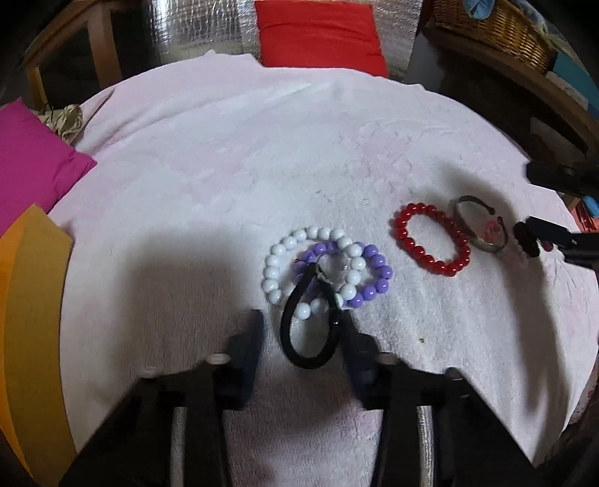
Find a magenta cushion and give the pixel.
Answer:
(33, 165)

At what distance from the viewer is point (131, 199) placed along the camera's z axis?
0.176 metres

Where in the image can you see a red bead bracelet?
(430, 239)

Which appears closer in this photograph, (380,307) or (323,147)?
(380,307)

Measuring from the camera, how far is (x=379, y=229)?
0.520ft

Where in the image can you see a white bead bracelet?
(277, 273)

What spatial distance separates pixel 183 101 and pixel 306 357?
43.8 centimetres

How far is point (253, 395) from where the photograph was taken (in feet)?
0.334

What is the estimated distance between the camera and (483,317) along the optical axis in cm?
12.0

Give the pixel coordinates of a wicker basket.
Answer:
(493, 26)

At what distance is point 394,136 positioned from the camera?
0.231 m

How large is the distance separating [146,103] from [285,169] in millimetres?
366

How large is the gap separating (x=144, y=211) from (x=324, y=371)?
18.8cm

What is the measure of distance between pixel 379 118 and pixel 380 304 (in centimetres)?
26.3

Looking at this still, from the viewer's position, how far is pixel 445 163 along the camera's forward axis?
21.1cm

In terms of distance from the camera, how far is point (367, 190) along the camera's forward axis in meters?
0.179

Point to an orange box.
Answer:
[29,318]

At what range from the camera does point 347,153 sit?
0.674ft

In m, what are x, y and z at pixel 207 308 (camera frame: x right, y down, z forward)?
(-0.054, 0.030, 0.126)

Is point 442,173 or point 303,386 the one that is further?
point 442,173

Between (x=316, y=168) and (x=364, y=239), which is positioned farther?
(x=316, y=168)

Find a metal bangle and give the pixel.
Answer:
(479, 221)

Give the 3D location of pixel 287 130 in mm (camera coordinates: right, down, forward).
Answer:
(-13, -143, 230)
